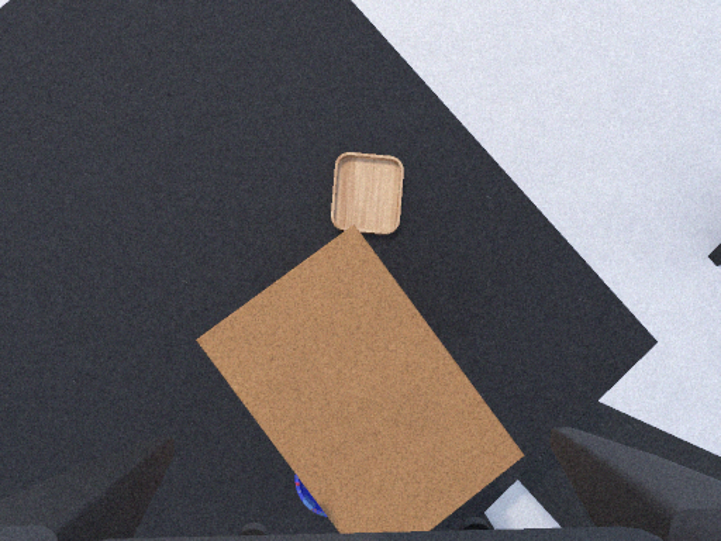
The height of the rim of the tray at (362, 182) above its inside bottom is 0.4 in.
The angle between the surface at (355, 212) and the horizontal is 0°.
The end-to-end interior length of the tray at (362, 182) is 3.2 in.
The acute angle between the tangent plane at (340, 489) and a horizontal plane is 0°.
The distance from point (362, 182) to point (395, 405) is 12.1 in.
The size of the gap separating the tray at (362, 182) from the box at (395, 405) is 1.0 in.
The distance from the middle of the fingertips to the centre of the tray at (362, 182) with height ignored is 5.8 in.
